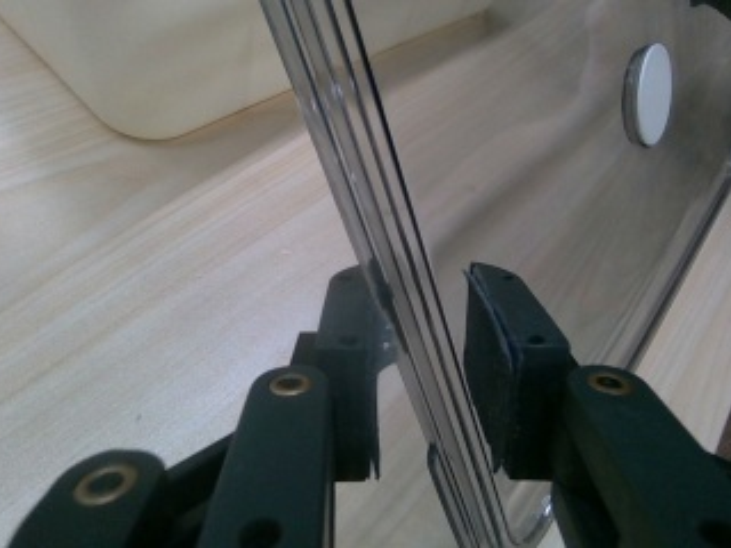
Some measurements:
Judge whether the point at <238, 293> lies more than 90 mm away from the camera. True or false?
true

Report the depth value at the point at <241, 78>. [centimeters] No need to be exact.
~21 cm

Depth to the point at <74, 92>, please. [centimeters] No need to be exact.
~22 cm

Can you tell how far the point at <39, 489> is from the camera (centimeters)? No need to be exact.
~14 cm

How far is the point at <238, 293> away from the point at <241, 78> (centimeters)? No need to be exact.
~10 cm

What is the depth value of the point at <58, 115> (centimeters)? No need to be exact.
~21 cm

